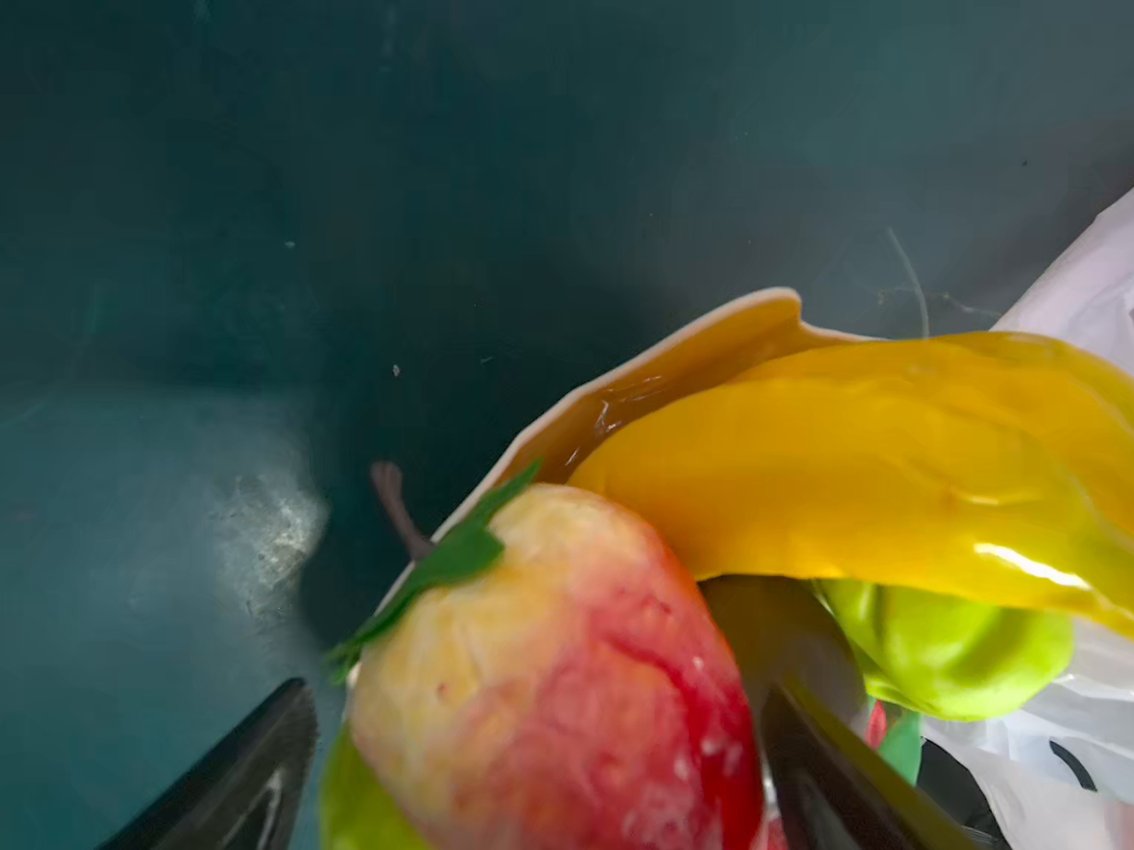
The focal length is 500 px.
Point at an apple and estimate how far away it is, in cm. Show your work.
Position in the image: (526, 616)
Edge pixels: (432, 848), (712, 620)
Size in pixels = √((712 − 432)² + (848 − 620)²) = 361 px
Physical size ≈ 5.1 cm
Depth = focal length × physical size ÷ size in pixels = 500 × 5.1 ÷ 361 = 7.1 cm
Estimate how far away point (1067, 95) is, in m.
0.241
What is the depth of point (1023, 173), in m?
0.247
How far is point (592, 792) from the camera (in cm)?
6.4
